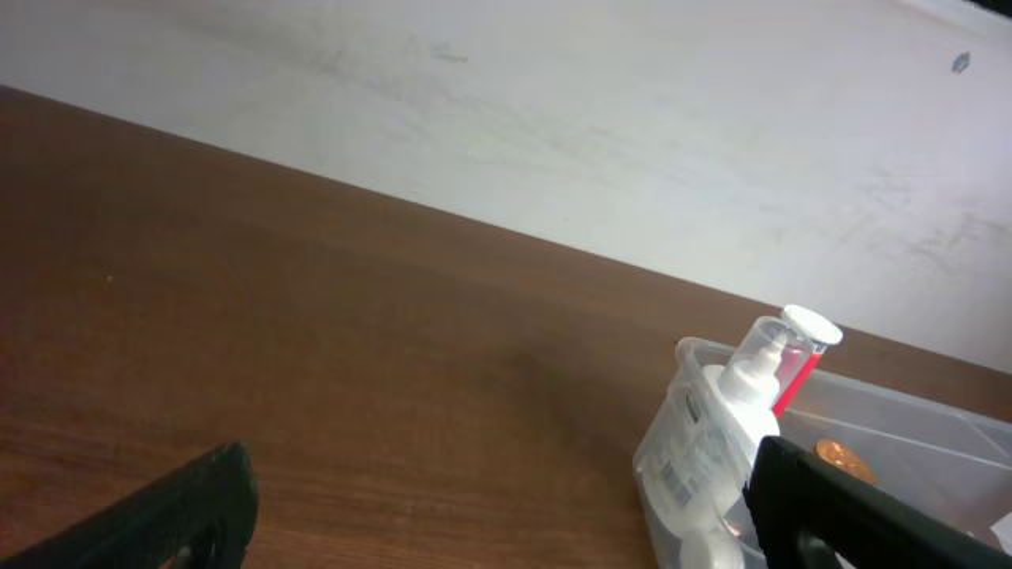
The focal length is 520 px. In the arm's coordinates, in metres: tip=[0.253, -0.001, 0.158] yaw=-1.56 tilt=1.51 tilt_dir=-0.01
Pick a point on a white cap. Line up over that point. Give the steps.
White cap: at (807, 321)
Spot straight below the gripper: below the image
Gap right in the image ≈ 0.193 m
Gap up in the image ≈ 0.181 m
Image right, in the arm's axes = (cos(yaw), sin(yaw)) = (cos(-1.56), sin(-1.56)) = (0.011, -1.000)
Image up, in the arm's axes = (-sin(yaw), cos(yaw)) = (1.000, 0.011)
Move = gap right × image right + gap up × image up = 0.193 × (0.011, -1.000) + 0.181 × (1.000, 0.011) = (0.183, -0.191) m
Goal = tip + move = (0.253, -0.001) + (0.183, -0.191) = (0.436, -0.192) m
Distance to move = √(0.183² + (-0.191)²) = 0.265 m
Already lined up (within 0.02 m)? 0.265 ≥ 0.02, so no
